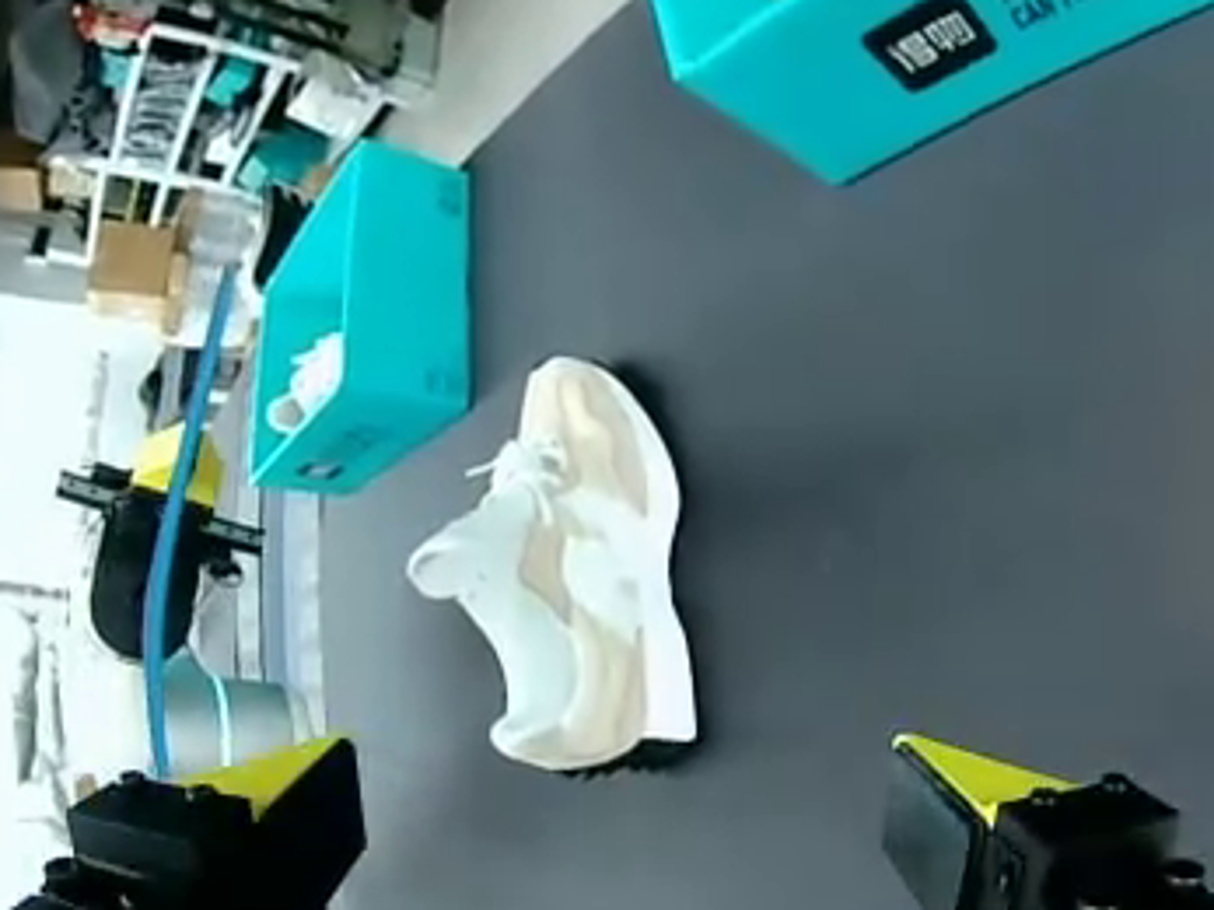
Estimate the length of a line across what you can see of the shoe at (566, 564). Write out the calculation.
Physical span ≈ 16.6 cm
Edge pixels: (407, 577), (669, 557)
Span in the image = sqrt((669 - 407)^2 + (577 - 557)^2) = 263 px
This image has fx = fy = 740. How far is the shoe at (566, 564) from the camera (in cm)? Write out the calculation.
Depth = focal length * physical span / span in the image = 740 * 16.6 / 263 = 46.7 cm
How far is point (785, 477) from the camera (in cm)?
42.5
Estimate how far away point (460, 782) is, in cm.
67.2
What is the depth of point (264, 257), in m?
1.598
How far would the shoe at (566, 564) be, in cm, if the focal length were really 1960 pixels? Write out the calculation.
Depth = focal length * physical span / span in the image = 1960 * 16.6 / 263 = 123.7 cm
